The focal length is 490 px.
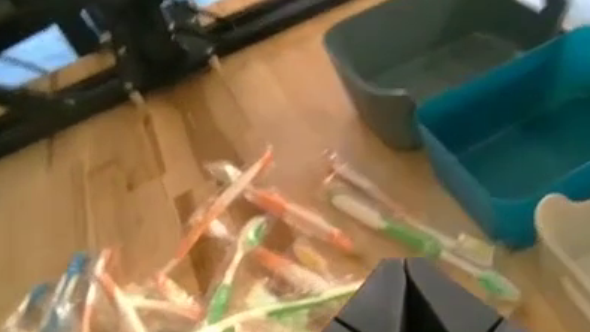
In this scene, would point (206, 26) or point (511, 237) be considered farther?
point (206, 26)

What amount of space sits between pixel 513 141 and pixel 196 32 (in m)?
0.434

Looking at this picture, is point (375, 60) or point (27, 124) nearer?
point (375, 60)

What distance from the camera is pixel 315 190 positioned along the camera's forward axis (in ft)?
1.436

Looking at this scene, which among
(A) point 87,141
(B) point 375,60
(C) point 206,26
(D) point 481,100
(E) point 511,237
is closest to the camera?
(E) point 511,237

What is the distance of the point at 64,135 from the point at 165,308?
36.7 centimetres

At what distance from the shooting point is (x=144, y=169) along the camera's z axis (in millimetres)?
541

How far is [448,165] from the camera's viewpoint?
34.0cm

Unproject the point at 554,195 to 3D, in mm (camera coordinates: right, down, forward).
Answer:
(150, 16, 262)

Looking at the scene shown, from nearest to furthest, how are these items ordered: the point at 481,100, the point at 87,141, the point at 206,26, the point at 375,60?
the point at 481,100, the point at 375,60, the point at 87,141, the point at 206,26

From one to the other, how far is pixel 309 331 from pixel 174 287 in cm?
13.0

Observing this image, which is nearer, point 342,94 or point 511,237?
point 511,237

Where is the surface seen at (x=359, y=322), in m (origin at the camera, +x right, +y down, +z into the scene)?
(0.010, 0.023, 0.071)

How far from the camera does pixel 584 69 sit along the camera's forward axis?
39.3cm

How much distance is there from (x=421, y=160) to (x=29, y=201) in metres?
0.424

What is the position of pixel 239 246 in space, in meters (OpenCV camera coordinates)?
(-0.041, 0.062, 0.383)

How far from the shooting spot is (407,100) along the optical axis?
0.376 meters

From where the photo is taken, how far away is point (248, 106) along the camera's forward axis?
56.8cm

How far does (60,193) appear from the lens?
1.823 feet

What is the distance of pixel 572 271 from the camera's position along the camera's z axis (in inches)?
8.78

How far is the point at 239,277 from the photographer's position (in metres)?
0.368

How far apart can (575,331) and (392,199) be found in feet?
0.580

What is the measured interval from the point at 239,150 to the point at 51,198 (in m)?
0.212
